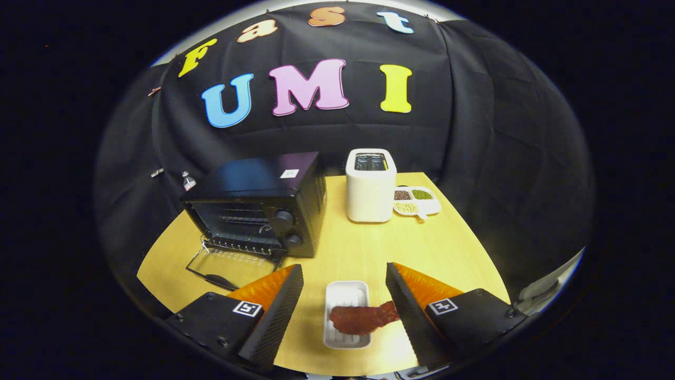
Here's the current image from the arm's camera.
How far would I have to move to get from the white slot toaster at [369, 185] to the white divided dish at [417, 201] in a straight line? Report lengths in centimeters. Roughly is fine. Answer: Somewhere around 19 centimetres.
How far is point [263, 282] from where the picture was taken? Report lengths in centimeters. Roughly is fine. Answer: It's 10 centimetres away.
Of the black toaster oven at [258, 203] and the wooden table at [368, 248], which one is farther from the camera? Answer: I think the wooden table.
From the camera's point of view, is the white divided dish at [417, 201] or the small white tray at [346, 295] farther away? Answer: The white divided dish sits farther back.
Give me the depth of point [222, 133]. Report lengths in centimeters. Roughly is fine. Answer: The camera is 69 centimetres from point [222, 133].
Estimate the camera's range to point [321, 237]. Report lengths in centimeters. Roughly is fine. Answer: The depth is 43 centimetres.
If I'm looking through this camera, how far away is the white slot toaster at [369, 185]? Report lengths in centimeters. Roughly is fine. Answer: It's 40 centimetres away.
